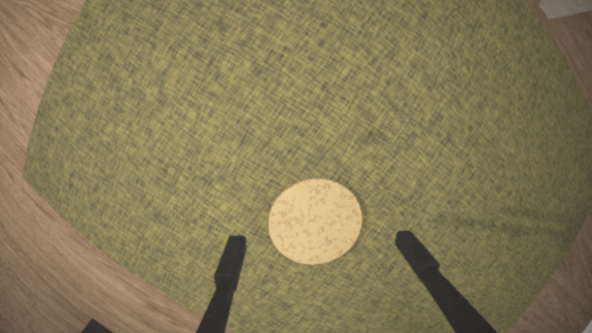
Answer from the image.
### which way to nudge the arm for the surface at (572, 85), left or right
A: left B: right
B: right

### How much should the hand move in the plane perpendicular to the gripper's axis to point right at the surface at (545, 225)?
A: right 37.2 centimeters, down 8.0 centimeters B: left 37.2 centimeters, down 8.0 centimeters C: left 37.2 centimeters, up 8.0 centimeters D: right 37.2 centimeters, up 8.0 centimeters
A: right 37.2 centimeters, down 8.0 centimeters

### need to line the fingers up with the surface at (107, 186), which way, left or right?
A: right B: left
B: left

